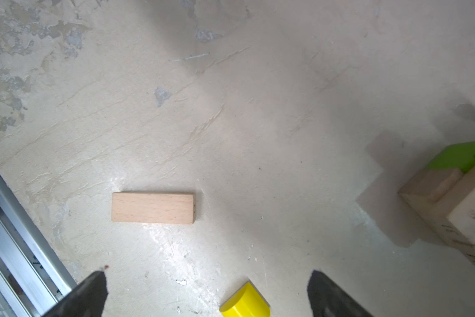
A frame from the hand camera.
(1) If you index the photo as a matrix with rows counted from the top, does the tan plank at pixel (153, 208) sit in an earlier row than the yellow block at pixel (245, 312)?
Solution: yes
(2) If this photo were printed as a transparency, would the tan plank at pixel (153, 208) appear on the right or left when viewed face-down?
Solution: right
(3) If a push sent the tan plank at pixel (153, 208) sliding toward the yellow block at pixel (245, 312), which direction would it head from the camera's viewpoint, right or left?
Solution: right
